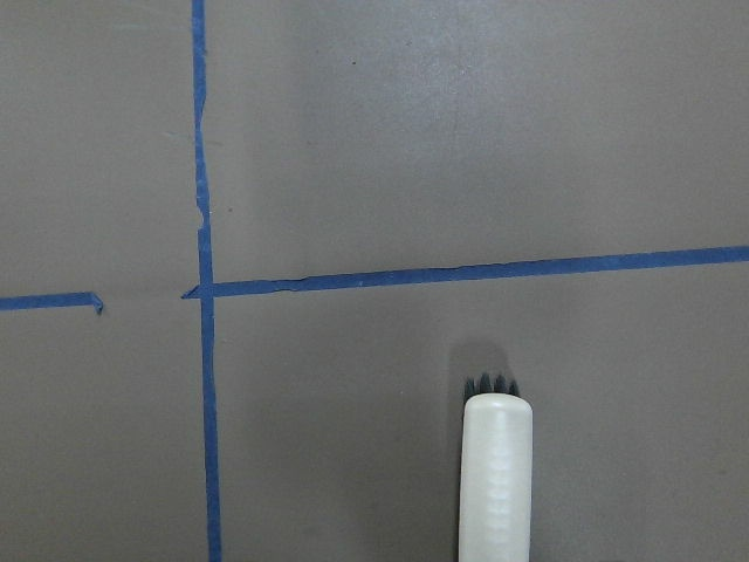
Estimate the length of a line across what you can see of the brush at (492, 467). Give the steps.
Actual size ≈ 3.9 cm
Opposite edges: (461, 467), (531, 469)
Size in the image = √((531 - 461)² + (469 - 467)²) = 70 px
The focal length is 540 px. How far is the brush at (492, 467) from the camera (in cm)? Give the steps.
Depth = focal length · actual size / size in the image = 540 · 3.9 / 70 = 30.1 cm
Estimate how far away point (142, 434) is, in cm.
39.2
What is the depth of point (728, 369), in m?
0.349
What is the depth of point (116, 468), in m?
0.393
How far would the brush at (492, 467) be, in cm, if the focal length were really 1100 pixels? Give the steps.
Depth = focal length · actual size / size in the image = 1100 · 3.9 / 70 = 61.3 cm
